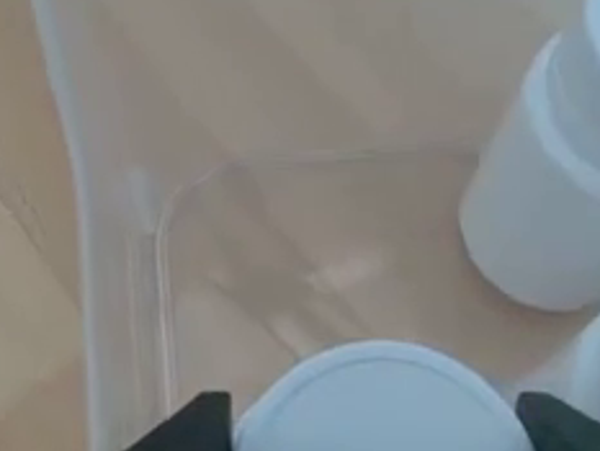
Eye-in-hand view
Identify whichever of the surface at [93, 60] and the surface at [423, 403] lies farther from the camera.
The surface at [93, 60]

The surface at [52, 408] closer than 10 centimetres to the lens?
No

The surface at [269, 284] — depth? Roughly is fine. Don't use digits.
Nineteen centimetres

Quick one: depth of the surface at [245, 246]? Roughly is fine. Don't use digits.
Nineteen centimetres

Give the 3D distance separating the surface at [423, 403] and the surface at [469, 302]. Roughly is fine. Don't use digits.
Ten centimetres

